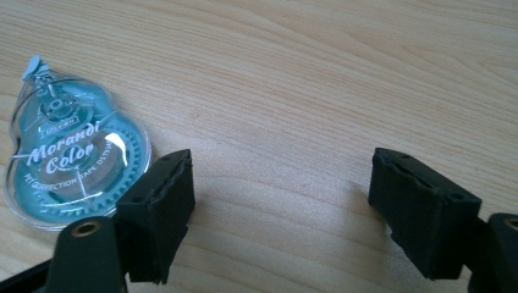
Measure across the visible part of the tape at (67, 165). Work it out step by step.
Physical span ~ 6.2 cm
Edge pixels: (34, 226), (101, 88)
Span in pixels = sqrt((101 - 34)**2 + (226 - 88)**2) = 153 px
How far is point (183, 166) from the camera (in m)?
0.081
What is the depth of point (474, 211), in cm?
6.0
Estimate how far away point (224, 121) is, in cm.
12.6
